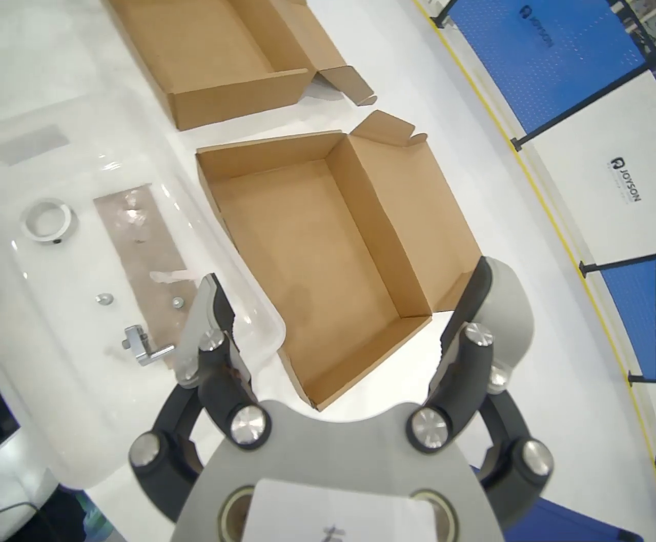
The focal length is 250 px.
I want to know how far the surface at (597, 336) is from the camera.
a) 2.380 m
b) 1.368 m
a) 2.380 m
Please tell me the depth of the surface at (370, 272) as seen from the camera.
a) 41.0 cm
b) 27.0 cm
a) 41.0 cm
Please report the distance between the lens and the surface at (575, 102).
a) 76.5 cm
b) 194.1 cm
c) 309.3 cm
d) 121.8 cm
b) 194.1 cm
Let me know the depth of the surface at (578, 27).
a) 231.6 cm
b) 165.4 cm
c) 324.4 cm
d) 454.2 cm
b) 165.4 cm
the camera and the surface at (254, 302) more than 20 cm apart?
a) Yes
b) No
a) Yes
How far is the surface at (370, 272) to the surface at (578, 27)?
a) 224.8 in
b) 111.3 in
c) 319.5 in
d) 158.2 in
b) 111.3 in
